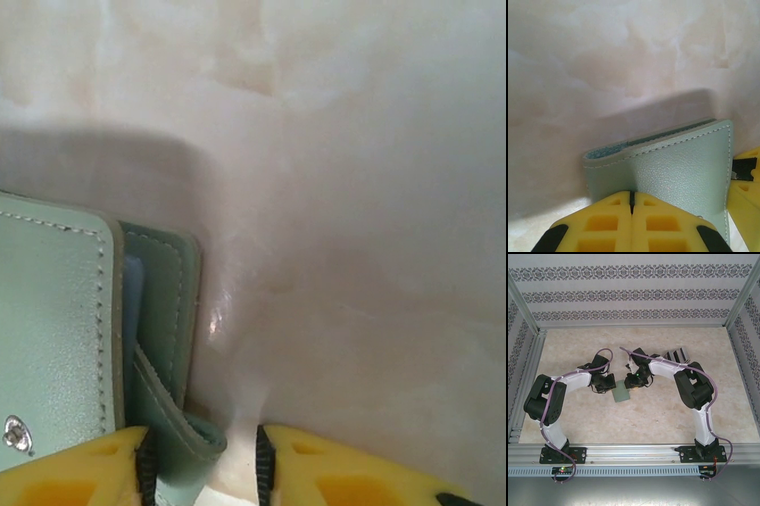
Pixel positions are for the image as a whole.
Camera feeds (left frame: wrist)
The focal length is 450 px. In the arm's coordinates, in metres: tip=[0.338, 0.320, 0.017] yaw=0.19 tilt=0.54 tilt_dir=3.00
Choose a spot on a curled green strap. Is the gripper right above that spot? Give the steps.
Curled green strap: at (186, 441)
Where the gripper would land: (206, 446)
Gap right in the image ≈ -0.001 m
Gap up in the image ≈ 0.004 m
Image right, in the arm's axes = (cos(yaw), sin(yaw)) = (cos(0.19), sin(0.19)) = (0.982, 0.189)
Image up, in the arm's axes = (-sin(yaw), cos(yaw)) = (-0.189, 0.982)
Move = gap right × image right + gap up × image up = -0.001 × (0.982, 0.189) + 0.004 × (-0.189, 0.982) = (-0.002, 0.004) m
Target = tip + move = (0.338, 0.320) + (-0.002, 0.004) = (0.336, 0.324) m
Length of the move = √((-0.002)² + 0.004²) = 0.004 m
Lined up (within 0.02 m)? 0.004 < 0.02, so yes
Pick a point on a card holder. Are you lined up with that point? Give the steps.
Card holder: at (28, 329)
Where the gripper would land: (206, 446)
Gap right in the image ≈ -0.037 m
Gap up in the image ≈ 0.022 m
Image right, in the arm's axes = (cos(yaw), sin(yaw)) = (cos(0.19), sin(0.19)) = (0.982, 0.189)
Image up, in the arm's axes = (-sin(yaw), cos(yaw)) = (-0.189, 0.982)
Move = gap right × image right + gap up × image up = -0.037 × (0.982, 0.189) + 0.022 × (-0.189, 0.982) = (-0.040, 0.015) m
Target = tip + move = (0.338, 0.320) + (-0.040, 0.015) = (0.298, 0.335) m
Length of the move = √((-0.040)² + 0.015²) = 0.043 m
Lined up (within 0.02 m)? 0.043 ≥ 0.02, so no
